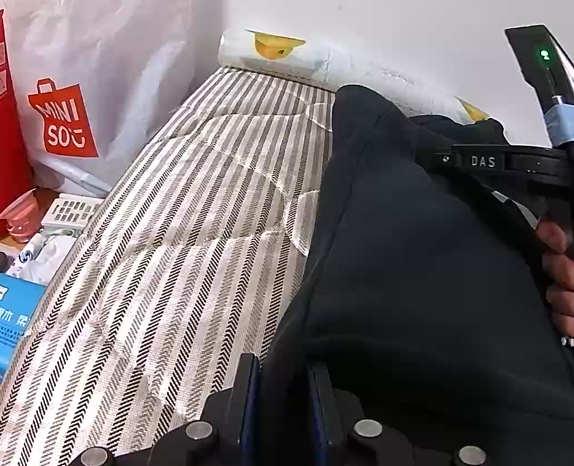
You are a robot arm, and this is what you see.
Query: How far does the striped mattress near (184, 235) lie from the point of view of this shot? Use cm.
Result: ~16.9 centimetres.
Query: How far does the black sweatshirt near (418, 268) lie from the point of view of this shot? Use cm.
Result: ~14.5 centimetres.
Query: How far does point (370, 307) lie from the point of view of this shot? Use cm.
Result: ~12.6 centimetres.
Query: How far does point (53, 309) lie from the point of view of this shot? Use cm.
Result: ~12.2 centimetres.
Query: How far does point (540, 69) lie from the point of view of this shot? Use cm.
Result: ~13.9 centimetres.
